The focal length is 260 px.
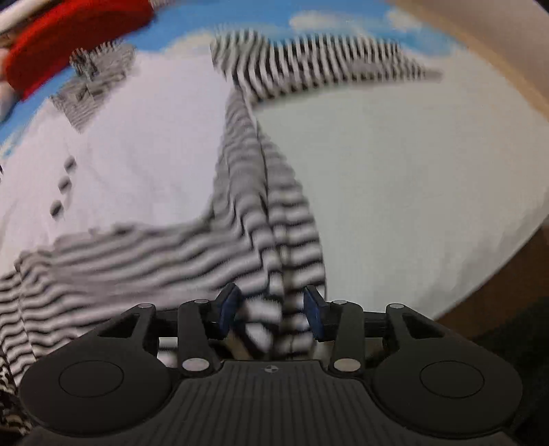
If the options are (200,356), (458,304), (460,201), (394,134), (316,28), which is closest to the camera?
(200,356)

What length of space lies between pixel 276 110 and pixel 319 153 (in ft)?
0.284

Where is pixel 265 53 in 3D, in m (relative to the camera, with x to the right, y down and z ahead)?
(-0.014, -0.291, 0.344)

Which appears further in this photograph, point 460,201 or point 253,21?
point 253,21

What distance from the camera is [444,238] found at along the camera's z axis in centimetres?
19.6

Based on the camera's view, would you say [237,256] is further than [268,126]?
No

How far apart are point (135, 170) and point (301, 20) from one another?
55.4cm

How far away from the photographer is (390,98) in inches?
11.51

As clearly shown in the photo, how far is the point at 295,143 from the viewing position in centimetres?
25.3

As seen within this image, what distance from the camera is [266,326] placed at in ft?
0.543

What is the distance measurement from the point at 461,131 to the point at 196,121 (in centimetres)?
35.3

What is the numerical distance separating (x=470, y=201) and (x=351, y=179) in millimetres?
139

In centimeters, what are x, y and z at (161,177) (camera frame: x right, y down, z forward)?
(-11.1, -5.5, 23.4)

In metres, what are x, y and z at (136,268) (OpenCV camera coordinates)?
(-0.115, 0.030, 0.193)

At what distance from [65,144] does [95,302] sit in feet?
0.983

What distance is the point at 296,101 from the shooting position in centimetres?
28.9

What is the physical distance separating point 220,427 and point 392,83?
16.87 inches

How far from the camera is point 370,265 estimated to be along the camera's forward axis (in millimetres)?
190

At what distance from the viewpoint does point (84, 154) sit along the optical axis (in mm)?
267

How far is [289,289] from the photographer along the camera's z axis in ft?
0.586

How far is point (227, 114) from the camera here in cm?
27.4

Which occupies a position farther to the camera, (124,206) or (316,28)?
(316,28)

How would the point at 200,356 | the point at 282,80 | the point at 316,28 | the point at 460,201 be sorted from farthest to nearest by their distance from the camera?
the point at 316,28, the point at 282,80, the point at 460,201, the point at 200,356
